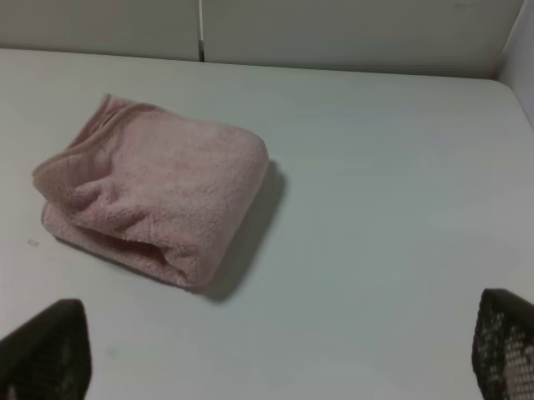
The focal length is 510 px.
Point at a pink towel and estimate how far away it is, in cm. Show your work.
Location: (154, 200)
Edge pixels: (64, 149), (242, 221)
Size in pixels = √((242 − 64)² + (221 − 149)²) = 192 px
Real size ≈ 16.0 cm
Depth = focal length × real size ÷ size in pixels = 510 × 16.0 ÷ 192 = 42.5 cm
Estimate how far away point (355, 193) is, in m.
0.512
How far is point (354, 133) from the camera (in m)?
0.578
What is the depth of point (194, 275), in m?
0.417
